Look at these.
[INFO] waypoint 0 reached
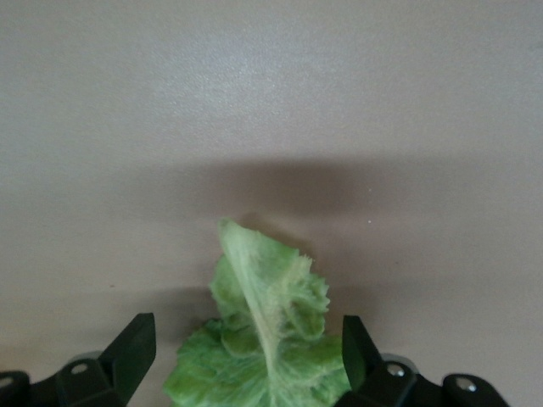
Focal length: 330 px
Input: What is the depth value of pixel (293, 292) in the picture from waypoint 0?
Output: 16.4cm or so.
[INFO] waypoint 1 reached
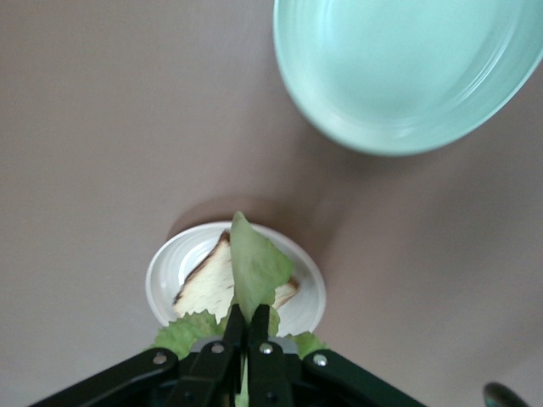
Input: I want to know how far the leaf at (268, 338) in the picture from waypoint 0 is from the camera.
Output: 16.5cm.
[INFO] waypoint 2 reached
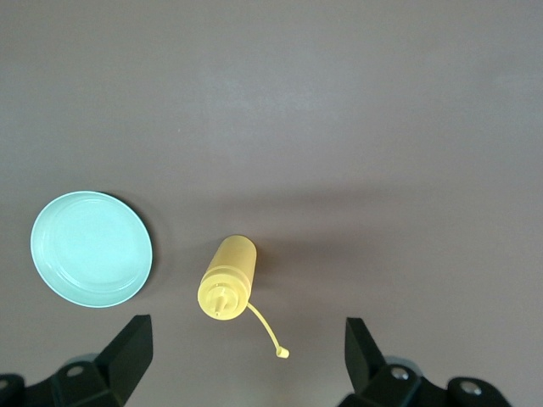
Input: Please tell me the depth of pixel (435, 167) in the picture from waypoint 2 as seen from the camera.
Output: 52.4cm.
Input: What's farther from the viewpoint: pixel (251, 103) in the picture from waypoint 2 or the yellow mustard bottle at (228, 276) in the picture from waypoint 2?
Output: My answer is pixel (251, 103) in the picture from waypoint 2.
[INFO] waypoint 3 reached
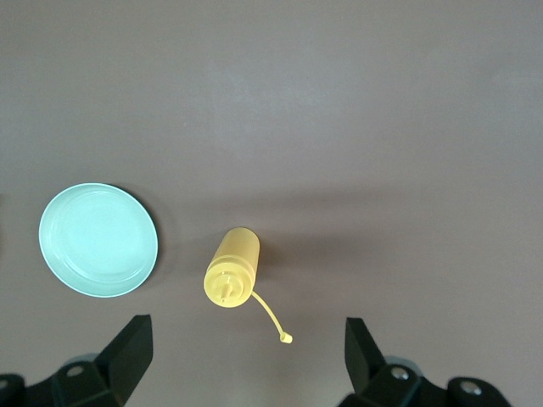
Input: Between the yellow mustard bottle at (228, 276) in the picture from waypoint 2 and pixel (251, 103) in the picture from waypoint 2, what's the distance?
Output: 27.2cm or so.
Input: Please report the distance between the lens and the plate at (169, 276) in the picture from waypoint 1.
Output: 37.6cm.
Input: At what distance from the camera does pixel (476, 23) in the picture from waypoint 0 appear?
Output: About 15.2cm from the camera.
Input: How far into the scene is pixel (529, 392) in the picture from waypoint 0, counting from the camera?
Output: Approximately 19.1cm.
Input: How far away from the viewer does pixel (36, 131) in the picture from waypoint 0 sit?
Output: The depth is 16.8cm.
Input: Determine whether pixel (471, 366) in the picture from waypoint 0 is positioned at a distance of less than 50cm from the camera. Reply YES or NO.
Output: YES
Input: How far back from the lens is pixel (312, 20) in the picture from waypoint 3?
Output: I'd say 49.8cm.
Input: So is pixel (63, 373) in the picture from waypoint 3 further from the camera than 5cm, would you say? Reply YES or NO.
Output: YES
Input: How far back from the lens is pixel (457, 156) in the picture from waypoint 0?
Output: The depth is 16.5cm.
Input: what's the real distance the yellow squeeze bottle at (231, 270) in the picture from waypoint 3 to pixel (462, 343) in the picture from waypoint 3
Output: Looks like 48.0cm.
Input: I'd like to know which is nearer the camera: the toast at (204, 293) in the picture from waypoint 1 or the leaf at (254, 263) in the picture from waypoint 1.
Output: The leaf is closest.
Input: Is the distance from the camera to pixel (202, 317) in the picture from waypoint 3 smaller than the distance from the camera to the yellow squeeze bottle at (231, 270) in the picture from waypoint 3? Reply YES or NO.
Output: NO
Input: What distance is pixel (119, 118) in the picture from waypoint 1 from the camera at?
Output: It's roughly 30.7cm from the lens.
